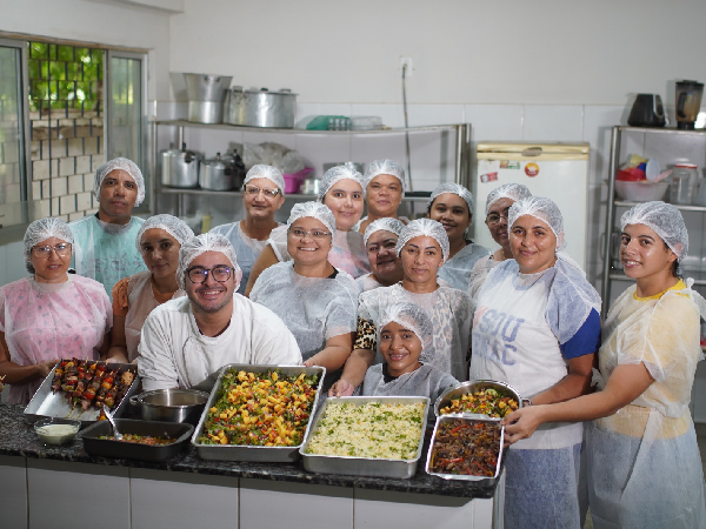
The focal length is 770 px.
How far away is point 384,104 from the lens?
6184 millimetres

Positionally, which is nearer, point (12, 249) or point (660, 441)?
point (660, 441)

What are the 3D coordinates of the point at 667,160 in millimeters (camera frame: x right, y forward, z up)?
(2322, 5688, 768)

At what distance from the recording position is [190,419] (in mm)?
2691

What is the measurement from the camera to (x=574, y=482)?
2984 millimetres

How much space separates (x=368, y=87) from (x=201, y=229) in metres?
1.81

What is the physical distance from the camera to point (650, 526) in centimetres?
288

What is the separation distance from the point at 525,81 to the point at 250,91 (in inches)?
83.6

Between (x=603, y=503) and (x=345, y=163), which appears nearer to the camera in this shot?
(x=603, y=503)

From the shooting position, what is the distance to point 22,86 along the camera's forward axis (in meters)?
5.03

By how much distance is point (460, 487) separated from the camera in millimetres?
2258

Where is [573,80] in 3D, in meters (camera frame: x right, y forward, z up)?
(1.67, 5.84, 1.40)

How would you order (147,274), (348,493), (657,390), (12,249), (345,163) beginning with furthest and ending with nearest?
(345,163), (12,249), (147,274), (657,390), (348,493)

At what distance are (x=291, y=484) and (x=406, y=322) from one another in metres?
0.91

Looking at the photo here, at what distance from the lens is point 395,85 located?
20.1 feet

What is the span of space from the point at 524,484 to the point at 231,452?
1205 millimetres

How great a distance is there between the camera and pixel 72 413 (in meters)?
2.88

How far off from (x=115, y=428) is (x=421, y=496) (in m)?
1.04

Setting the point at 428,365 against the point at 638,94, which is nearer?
the point at 428,365

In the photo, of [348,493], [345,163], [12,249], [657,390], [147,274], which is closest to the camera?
[348,493]

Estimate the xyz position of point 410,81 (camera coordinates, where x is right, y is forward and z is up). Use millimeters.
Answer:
(452, 6105, 1449)

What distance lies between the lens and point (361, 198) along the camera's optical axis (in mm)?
4305

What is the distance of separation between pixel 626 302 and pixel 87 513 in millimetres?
2071
